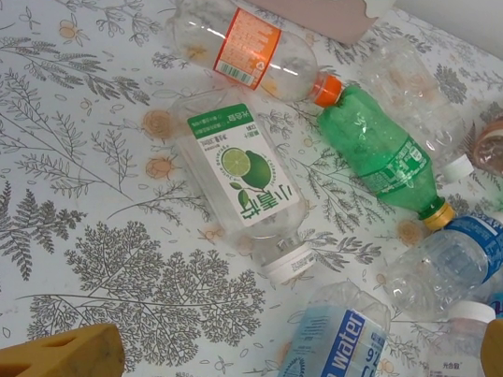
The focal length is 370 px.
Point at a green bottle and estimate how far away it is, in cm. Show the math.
Position in the image: (390, 163)
Edge pixels: (334, 105), (448, 222)
Size in the image = √((448 − 334)² + (222 − 105)²) = 163 px
True size ≈ 15.7 cm
Depth = focal length × true size / size in the image = 370 × 15.7 / 163 = 35.6 cm
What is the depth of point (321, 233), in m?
0.339
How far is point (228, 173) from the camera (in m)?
0.274
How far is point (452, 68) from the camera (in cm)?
51.8
